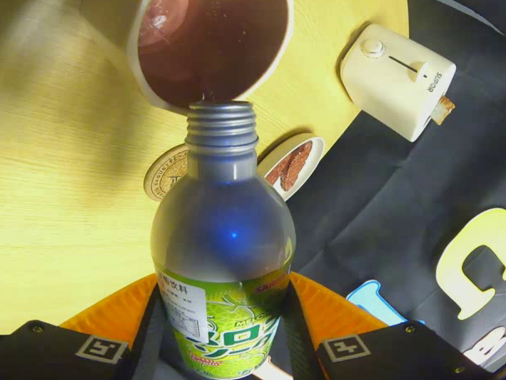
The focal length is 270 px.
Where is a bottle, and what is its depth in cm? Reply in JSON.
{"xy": [223, 232], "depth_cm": 9.3}
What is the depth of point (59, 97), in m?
0.200
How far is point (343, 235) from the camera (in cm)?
64.0
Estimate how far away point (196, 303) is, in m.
0.100
